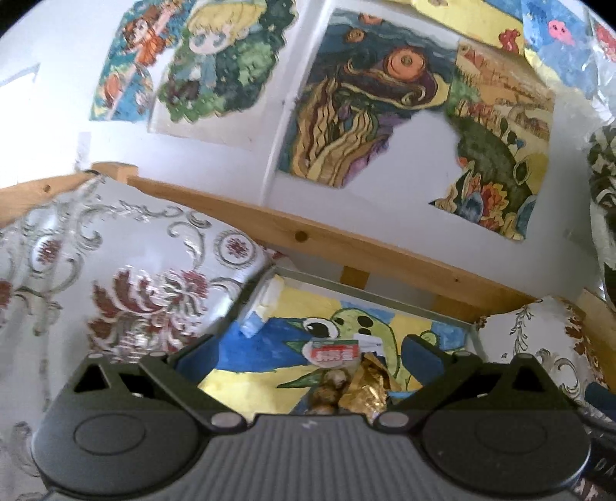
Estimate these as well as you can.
the red-and-white snack packet located at (334, 352)/the crumpled gold wrapper located at (366, 389) farther from lens:
red-and-white snack packet
Distance (the red-and-white snack packet located at (334, 352), the crumpled gold wrapper located at (366, 389)) (centimetres):
7
the painted tray located at (246, 366) depth value (centimetres):
31
distant one of the surface at (217, 145), the surface at (232, 283):
surface at (217, 145)
the surface at (461, 226) depth estimate (centimetres):
50
how much farther the surface at (80, 158) is than the surface at (228, 386) (centimetres):
27
